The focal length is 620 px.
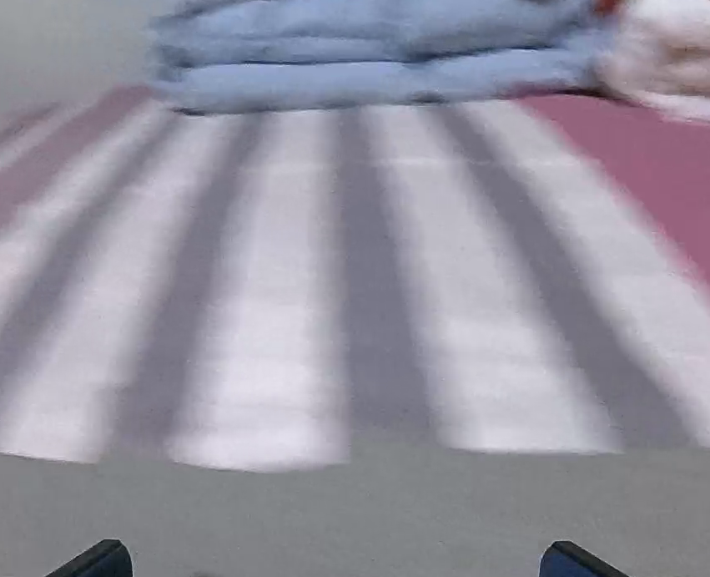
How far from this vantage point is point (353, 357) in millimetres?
262

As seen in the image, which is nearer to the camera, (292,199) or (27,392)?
(27,392)

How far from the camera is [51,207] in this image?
1.574 feet

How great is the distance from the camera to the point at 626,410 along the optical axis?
224 mm

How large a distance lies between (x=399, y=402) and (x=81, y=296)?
0.205 m

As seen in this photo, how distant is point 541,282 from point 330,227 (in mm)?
133

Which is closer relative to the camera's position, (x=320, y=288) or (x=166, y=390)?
(x=166, y=390)

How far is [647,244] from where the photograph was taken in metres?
0.352

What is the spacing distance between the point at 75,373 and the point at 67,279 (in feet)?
0.358

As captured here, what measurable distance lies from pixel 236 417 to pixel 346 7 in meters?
0.572

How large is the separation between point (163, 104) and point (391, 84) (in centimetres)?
31.5

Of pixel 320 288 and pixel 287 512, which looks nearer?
pixel 287 512

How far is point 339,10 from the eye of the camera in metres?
0.664

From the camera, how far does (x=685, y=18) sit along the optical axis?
589 millimetres

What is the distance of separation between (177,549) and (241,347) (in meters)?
0.111

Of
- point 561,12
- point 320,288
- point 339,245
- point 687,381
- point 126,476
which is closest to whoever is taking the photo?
point 126,476

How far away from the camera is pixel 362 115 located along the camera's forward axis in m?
0.621

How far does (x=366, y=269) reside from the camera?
0.329 meters

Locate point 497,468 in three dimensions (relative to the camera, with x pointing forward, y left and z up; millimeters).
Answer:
(200, -49, -60)

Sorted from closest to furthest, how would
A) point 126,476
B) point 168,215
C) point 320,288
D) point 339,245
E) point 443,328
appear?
1. point 126,476
2. point 443,328
3. point 320,288
4. point 339,245
5. point 168,215

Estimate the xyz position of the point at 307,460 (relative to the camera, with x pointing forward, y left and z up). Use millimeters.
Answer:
(210, 17, -60)

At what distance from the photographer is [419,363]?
0.840 ft

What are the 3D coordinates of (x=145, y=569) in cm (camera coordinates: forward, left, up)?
(17.1, 6.6, -8.6)
